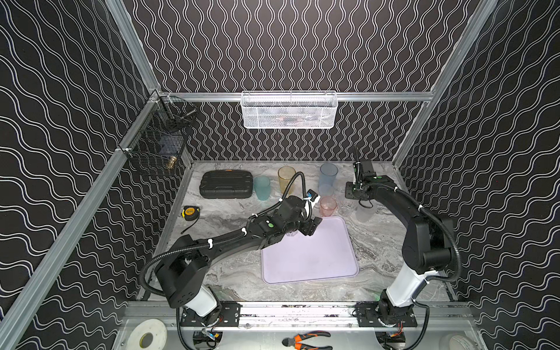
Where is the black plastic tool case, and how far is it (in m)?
(215, 184), 1.040 m
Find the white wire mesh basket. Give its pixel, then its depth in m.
(297, 113), 0.622 m
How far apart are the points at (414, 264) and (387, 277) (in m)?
0.39
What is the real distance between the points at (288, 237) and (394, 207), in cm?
47.6
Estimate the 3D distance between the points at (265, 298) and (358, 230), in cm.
48.2
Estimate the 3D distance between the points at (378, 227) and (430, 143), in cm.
44.8
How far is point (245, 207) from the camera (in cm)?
104.7
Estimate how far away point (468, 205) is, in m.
0.77
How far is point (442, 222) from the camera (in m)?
0.49
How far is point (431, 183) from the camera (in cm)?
96.8
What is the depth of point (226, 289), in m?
0.82
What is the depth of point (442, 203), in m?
0.91
